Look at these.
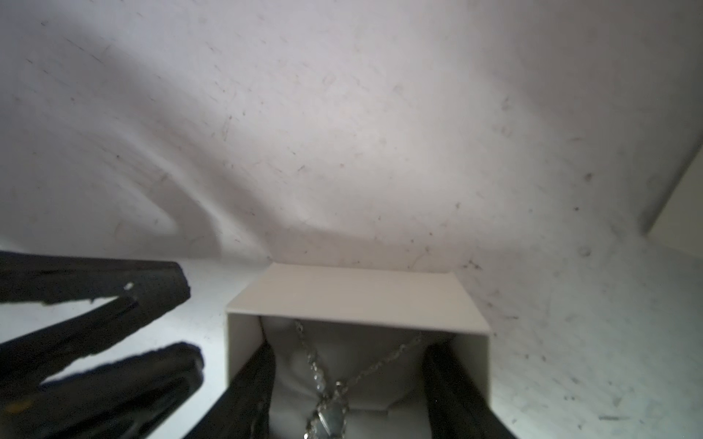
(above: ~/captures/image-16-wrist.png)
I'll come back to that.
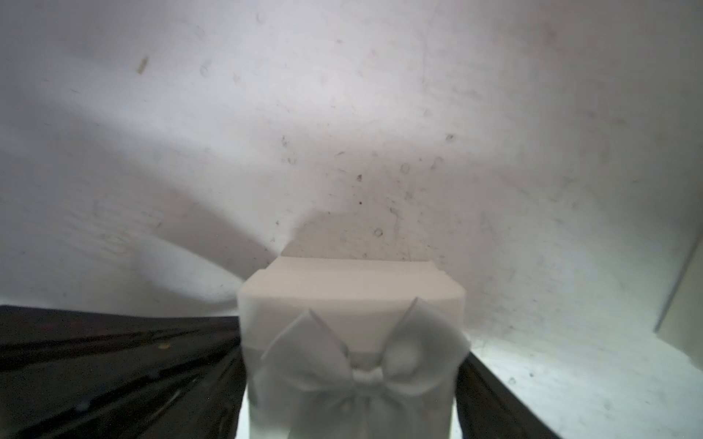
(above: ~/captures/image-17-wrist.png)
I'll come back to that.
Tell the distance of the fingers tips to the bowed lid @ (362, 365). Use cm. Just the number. 2.2
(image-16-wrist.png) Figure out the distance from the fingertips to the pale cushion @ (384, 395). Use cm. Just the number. 1.7
